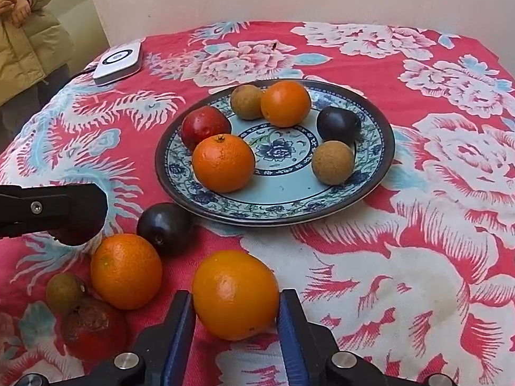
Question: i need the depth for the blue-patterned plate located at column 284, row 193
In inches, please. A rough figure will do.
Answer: 7 in

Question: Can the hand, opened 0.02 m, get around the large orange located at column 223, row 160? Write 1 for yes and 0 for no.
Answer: 0

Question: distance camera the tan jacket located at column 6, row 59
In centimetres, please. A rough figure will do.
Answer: 64 cm

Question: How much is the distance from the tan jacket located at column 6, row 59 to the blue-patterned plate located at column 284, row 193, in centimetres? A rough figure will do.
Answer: 90 cm

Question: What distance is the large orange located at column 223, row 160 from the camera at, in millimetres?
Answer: 164 mm

